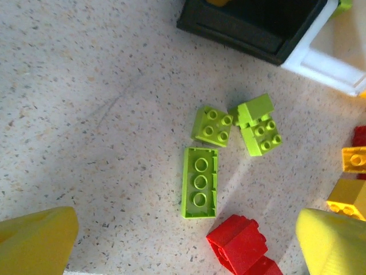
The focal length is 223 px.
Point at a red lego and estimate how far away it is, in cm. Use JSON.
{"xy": [240, 243], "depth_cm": 19.2}
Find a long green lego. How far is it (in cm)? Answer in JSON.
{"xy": [200, 182], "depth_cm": 20.9}
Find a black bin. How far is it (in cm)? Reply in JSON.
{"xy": [251, 26], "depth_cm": 20.8}
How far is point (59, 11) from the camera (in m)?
0.19
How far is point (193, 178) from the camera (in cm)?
20.6
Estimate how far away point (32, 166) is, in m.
0.17
